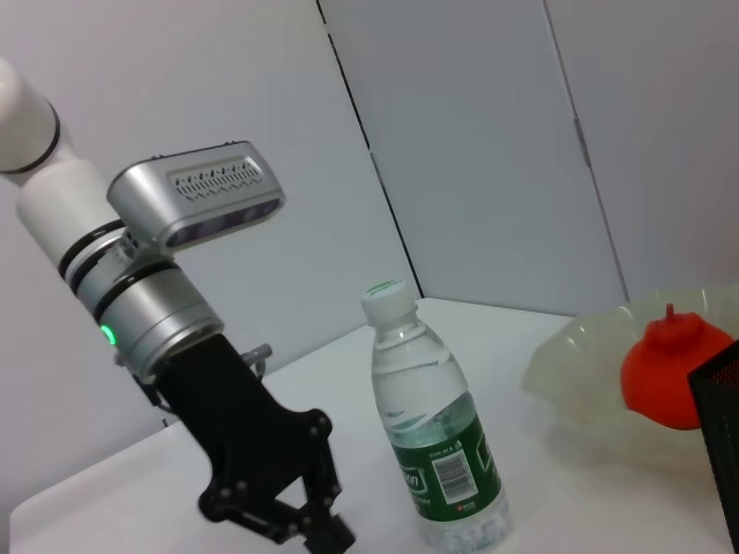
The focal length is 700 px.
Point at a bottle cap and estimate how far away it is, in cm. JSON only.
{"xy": [388, 300], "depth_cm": 42.1}
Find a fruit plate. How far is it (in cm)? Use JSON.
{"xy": [573, 372], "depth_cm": 56.0}
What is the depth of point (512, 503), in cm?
48.4
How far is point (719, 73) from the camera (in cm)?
50.6
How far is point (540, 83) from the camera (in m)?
0.661
